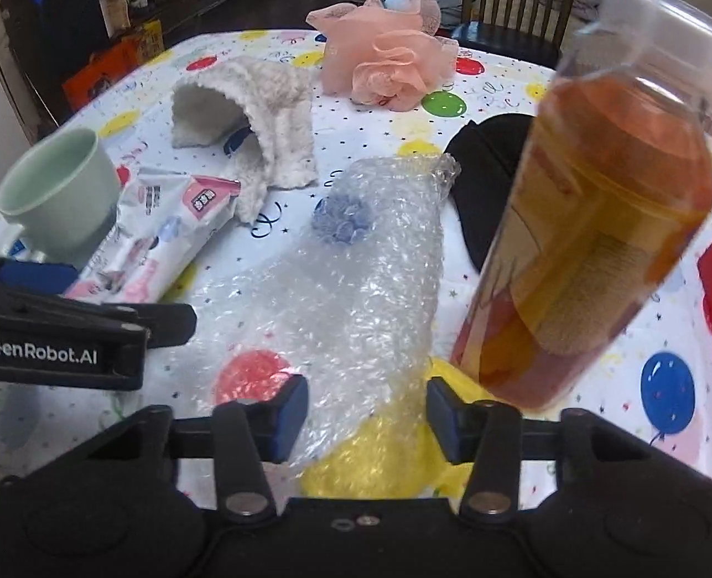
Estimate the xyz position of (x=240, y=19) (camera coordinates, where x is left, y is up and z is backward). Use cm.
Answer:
(87.5, 200.7, -251.5)

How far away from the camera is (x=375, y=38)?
29.6 centimetres

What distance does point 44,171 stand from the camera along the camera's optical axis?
231 mm

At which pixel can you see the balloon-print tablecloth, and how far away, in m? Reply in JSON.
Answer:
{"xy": [628, 354], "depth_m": 0.203}

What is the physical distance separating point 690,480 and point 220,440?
90 millimetres

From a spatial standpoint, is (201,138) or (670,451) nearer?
(670,451)

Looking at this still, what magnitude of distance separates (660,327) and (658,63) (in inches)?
8.15

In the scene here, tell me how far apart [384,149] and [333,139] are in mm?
43

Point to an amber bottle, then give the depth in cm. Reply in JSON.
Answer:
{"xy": [617, 211], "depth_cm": 9.0}

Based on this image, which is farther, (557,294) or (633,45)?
(557,294)

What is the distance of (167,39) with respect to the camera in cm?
223.4

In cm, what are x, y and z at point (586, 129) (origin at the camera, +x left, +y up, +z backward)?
(-5.8, 4.1, -8.8)

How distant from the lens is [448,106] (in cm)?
34.9

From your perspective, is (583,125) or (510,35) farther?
(510,35)

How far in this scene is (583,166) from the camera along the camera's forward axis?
0.301ft

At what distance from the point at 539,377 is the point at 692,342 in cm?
15.2

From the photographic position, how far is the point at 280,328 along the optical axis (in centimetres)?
21.9

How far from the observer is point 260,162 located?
10.56 inches

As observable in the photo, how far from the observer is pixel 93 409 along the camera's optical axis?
7.45 inches
